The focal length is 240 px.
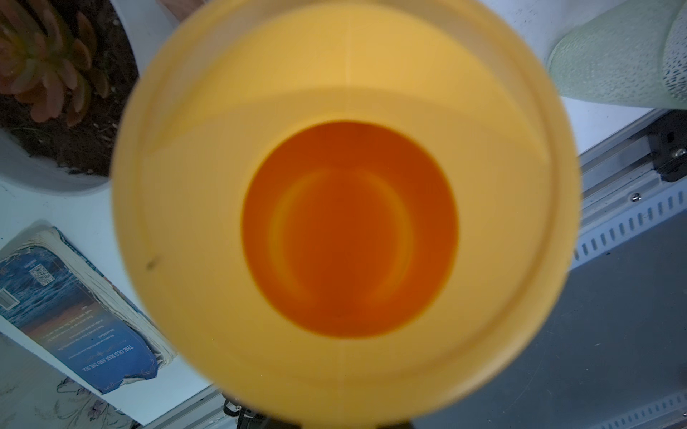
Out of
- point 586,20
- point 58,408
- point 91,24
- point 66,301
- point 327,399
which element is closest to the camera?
point 327,399

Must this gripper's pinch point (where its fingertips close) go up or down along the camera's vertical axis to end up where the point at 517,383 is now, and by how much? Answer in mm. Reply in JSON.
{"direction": "down", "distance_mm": 201}

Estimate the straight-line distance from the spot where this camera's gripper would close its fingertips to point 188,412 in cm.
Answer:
45.6

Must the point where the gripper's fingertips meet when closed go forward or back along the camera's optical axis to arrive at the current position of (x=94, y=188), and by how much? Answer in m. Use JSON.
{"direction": "forward", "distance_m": 0.047}

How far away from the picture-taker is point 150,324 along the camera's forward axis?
318 millimetres

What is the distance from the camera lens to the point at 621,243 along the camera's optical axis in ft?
0.968

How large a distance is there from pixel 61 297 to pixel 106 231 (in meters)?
0.095

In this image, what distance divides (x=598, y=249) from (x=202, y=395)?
58.3 cm

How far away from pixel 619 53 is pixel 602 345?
1.286ft

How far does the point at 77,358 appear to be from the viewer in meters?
0.325

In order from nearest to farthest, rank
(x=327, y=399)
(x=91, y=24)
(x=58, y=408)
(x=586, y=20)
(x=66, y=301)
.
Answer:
(x=327, y=399) < (x=91, y=24) < (x=586, y=20) < (x=66, y=301) < (x=58, y=408)

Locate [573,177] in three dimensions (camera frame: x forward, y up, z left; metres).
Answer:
(0.072, 0.010, -0.070)

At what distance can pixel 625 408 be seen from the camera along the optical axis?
0.398 metres

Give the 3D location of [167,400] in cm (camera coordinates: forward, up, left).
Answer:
(37.6, -27.7, 26.8)

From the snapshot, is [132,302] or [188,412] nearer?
[132,302]

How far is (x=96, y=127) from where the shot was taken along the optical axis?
0.152 meters

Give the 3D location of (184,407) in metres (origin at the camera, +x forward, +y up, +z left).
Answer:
(0.382, -0.291, 0.246)

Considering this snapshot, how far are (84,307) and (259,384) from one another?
0.353 metres

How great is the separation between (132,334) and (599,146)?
0.580m

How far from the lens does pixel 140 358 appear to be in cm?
31.6

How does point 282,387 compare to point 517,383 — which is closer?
point 282,387

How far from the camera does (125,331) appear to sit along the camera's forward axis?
302mm

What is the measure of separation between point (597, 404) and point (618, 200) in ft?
1.130

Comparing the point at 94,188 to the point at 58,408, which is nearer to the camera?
the point at 94,188

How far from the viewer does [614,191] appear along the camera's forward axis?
0.273 meters

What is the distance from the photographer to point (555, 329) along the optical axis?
34.0 centimetres

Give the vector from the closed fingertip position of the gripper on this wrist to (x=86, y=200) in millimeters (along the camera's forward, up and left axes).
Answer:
(169, 62, 278)
